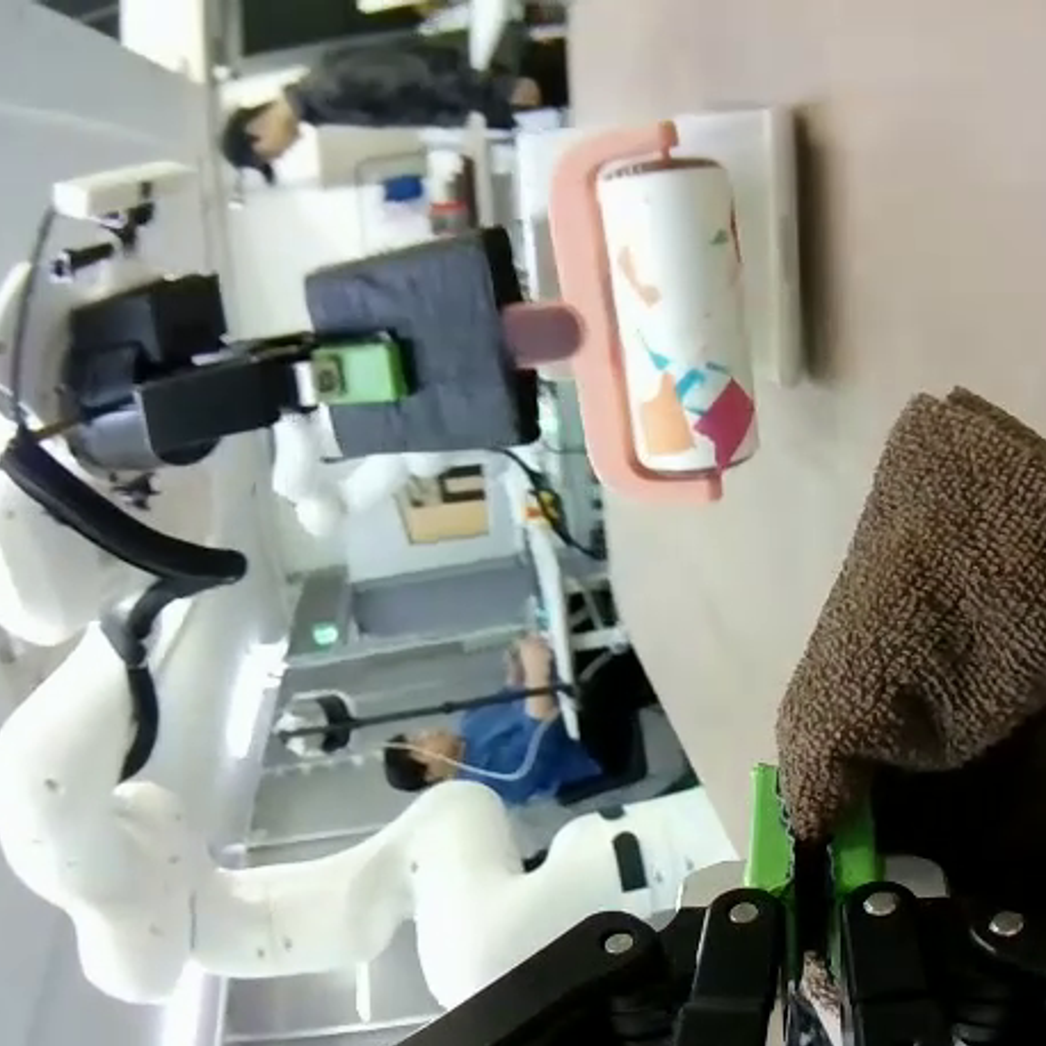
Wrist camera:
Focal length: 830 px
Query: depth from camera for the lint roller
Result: 9.6 inches
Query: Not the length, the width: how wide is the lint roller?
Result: 2.1 inches
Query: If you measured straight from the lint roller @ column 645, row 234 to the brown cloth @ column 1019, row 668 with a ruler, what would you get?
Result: 7.5 inches
